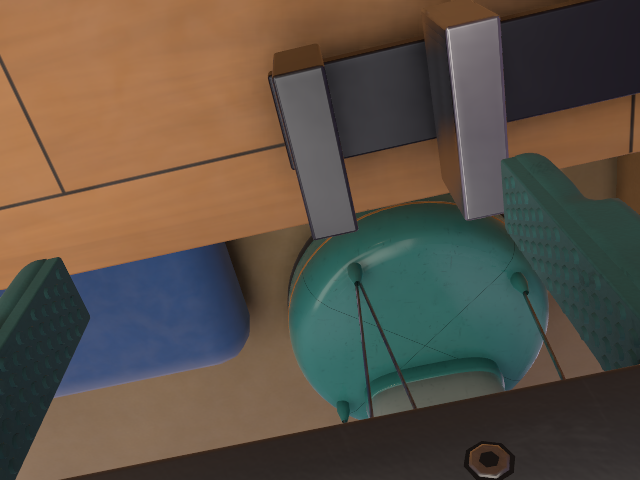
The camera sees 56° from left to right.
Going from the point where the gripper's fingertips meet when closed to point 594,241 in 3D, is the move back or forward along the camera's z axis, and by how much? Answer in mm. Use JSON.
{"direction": "back", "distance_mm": 45}

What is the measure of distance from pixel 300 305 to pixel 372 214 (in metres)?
0.229

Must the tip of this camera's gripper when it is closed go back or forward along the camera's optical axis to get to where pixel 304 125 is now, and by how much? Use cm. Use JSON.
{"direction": "forward", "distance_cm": 13.4}

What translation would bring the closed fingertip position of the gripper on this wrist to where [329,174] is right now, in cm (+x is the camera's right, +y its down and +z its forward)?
(1.4, -3.3, 14.7)

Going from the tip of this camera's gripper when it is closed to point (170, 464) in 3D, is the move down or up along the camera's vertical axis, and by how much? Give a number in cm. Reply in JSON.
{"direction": "down", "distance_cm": 2.4}

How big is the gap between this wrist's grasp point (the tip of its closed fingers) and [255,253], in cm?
116.9

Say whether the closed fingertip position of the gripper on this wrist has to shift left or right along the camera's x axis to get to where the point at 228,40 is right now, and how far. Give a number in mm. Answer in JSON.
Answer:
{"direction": "left", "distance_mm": 45}

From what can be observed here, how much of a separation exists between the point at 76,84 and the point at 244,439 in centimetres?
138.9

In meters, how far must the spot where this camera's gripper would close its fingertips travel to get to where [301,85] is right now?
0.144

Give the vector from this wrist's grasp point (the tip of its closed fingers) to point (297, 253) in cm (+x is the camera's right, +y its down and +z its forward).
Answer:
(-4.1, 2.9, 116.7)

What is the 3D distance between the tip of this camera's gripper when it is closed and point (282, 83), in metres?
0.144

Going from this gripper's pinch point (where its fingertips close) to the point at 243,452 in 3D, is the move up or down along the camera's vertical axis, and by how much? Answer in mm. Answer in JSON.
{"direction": "down", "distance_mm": 23}

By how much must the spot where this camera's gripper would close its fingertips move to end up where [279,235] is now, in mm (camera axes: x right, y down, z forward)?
(-79, -10, 1142)

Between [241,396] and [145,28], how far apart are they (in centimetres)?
128.9

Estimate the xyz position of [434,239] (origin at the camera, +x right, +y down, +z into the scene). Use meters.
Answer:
(0.210, -0.001, 1.099)

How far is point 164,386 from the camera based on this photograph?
149.0 cm

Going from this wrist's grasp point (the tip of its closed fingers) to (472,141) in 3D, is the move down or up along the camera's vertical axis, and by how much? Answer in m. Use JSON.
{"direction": "up", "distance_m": 0.048}

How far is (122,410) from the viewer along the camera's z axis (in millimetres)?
1522

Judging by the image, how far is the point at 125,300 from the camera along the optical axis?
1.141 m

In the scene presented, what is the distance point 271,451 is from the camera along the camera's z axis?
64 mm
